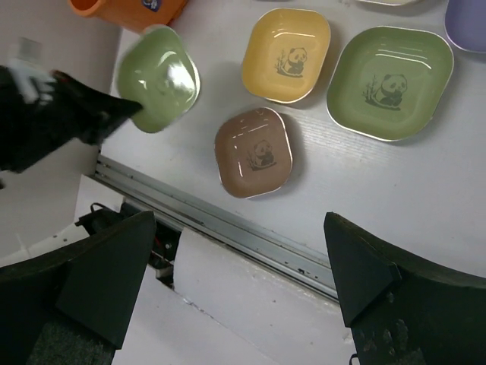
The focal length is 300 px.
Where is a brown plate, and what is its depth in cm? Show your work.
Position in the image: (252, 148)
Edges: (243, 113), (262, 193)
Size in pixels = √((262 − 243)² + (193 − 113)²) = 82 px
Real size ≈ 14.2 cm
Distance = focal length × real size / size in pixels = 300 × 14.2 / 82 = 52.0 cm
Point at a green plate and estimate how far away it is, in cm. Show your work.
Position in the image: (393, 71)
Edges: (370, 136), (408, 30)
Size in pixels = √((408 − 370)² + (136 − 30)²) = 113 px
Real size ≈ 14.2 cm
Distance = focal length × real size / size in pixels = 300 × 14.2 / 113 = 37.7 cm
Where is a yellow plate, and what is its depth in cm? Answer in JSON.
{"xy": [291, 38], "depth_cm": 49.4}
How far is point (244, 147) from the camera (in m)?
0.543
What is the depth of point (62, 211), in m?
0.804
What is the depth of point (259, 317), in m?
0.528
